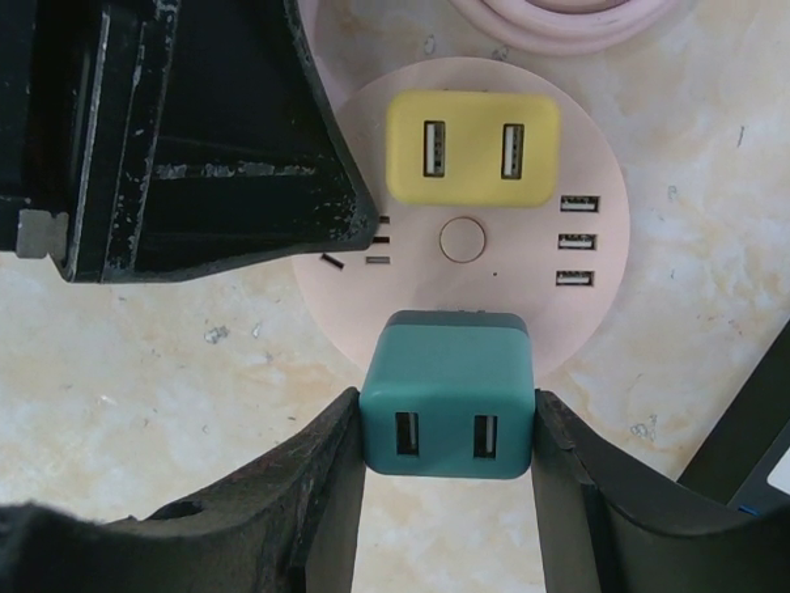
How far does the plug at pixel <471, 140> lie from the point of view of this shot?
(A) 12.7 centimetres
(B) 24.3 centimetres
A
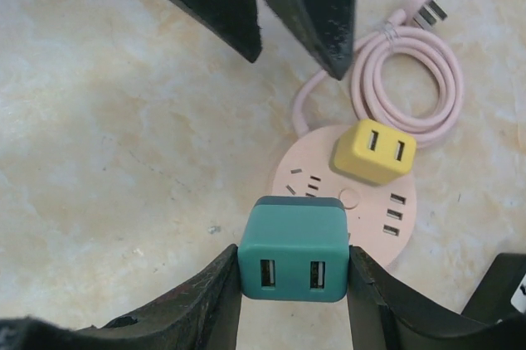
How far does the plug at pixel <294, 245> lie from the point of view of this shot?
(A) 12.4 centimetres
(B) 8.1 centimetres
A
